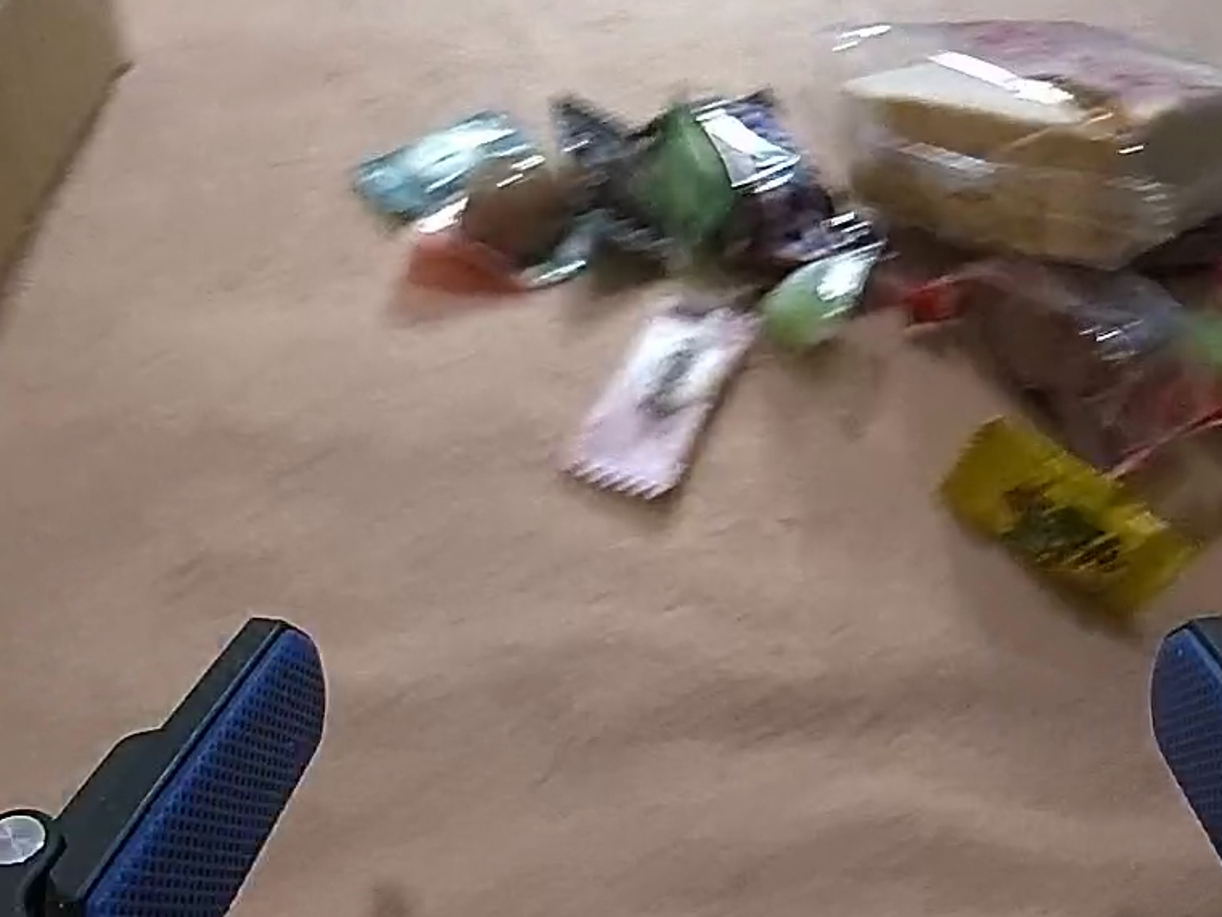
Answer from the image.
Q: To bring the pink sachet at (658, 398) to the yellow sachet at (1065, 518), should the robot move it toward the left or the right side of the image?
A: right
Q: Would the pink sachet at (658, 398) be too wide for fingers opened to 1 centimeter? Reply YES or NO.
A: YES
